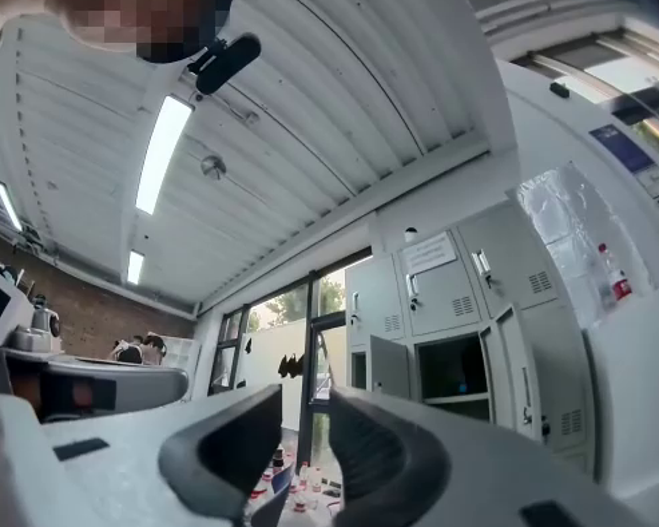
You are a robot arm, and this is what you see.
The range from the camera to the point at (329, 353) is 1.94m.
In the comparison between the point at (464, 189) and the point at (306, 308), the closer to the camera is the point at (464, 189).
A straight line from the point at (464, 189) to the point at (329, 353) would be 1.88m long.
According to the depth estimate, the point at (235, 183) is 1.81m from the camera.
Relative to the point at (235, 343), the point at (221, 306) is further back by 0.52m.
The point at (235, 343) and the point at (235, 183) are 2.59m apart.
